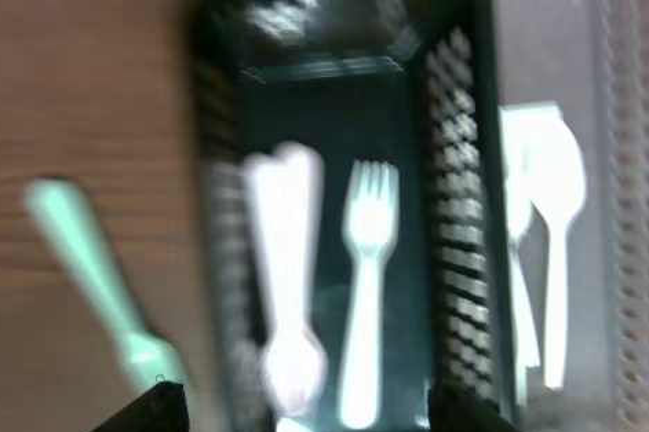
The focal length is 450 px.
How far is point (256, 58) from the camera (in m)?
0.242
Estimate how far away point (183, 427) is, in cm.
9.9
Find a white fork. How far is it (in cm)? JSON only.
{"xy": [374, 187], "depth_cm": 26.2}
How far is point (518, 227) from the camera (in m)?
0.273
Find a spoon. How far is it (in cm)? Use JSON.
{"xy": [554, 160], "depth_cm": 26.9}
